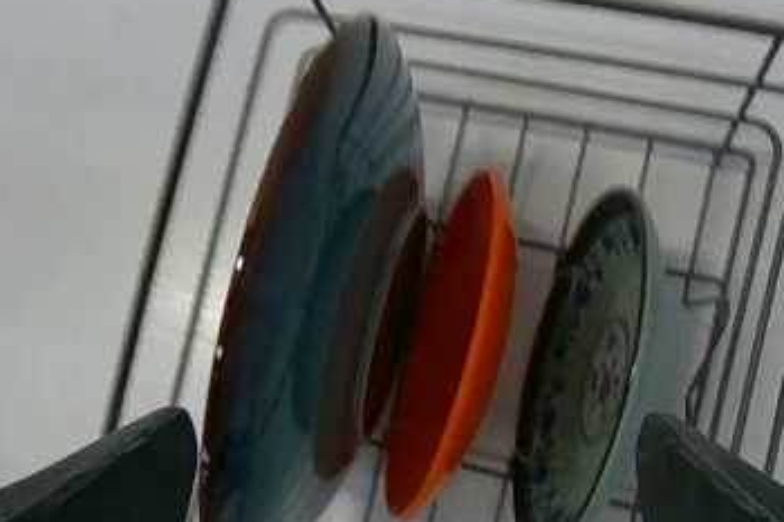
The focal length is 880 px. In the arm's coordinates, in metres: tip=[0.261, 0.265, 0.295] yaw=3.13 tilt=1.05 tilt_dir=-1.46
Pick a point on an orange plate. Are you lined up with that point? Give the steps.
Orange plate: pixel (462, 325)
Where the gripper would land if lowered straight down: (548, 455)
Offset right in the picture ≈ -0.022 m
Offset up in the picture ≈ 0.044 m
Picture right, in the arm's axes = (cos(yaw), sin(yaw)) = (cos(3.13), sin(3.13)) = (-1.000, 0.012)
Picture up, in the arm's axes = (-sin(yaw), cos(yaw)) = (-0.012, -1.000)
Move = offset right * picture right + offset up * picture up = -0.022 * (-1.000, 0.012) + 0.044 * (-0.012, -1.000) = (0.021, -0.044) m
Goal = tip + move = (0.261, 0.265) + (0.021, -0.044) = (0.282, 0.221) m
Length of the move = sqrt(0.021^2 + (-0.044)^2) = 0.049 m
Lined up (within 0.02 m)? 0.049 >= 0.02, so no
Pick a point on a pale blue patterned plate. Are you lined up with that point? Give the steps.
Pale blue patterned plate: pixel (314, 321)
Where the gripper would land if lowered straight down: (548, 455)
Offset right in the picture ≈ -0.053 m
Offset up in the picture ≈ 0.035 m
Picture right, in the arm's axes = (cos(yaw), sin(yaw)) = (cos(3.13), sin(3.13)) = (-1.000, 0.012)
Picture up, in the arm's axes = (-sin(yaw), cos(yaw)) = (-0.012, -1.000)
Move = offset right * picture right + offset up * picture up = -0.053 * (-1.000, 0.012) + 0.035 * (-0.012, -1.000) = (0.053, -0.036) m
Goal = tip + move = (0.261, 0.265) + (0.053, -0.036) = (0.314, 0.229) m
Length of the move = sqrt(0.053^2 + (-0.036)^2) = 0.064 m
Lined up (within 0.02 m)? 0.064 >= 0.02, so no
